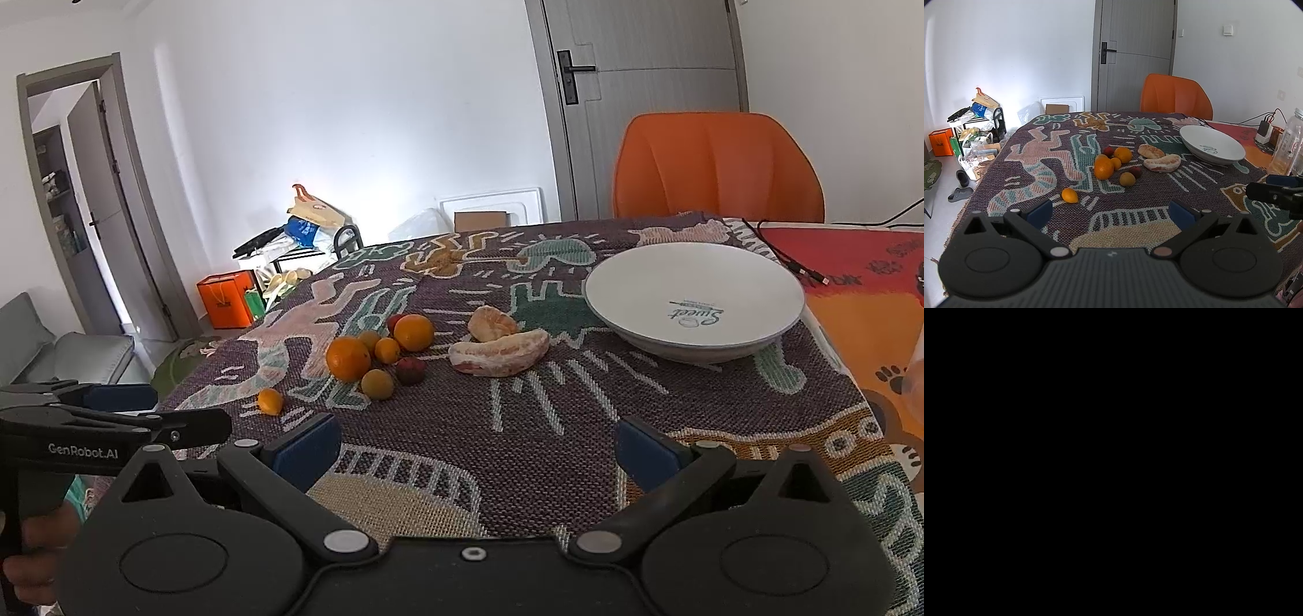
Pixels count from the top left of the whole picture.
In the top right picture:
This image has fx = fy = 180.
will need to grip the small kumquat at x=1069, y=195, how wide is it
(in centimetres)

approx. 2.6cm

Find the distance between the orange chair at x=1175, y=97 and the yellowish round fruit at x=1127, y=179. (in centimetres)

approx. 82.5cm

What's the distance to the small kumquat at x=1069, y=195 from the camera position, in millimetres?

approx. 260mm

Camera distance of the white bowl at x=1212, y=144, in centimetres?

approx. 46.7cm

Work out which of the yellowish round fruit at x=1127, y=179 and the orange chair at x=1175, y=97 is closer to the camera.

the yellowish round fruit

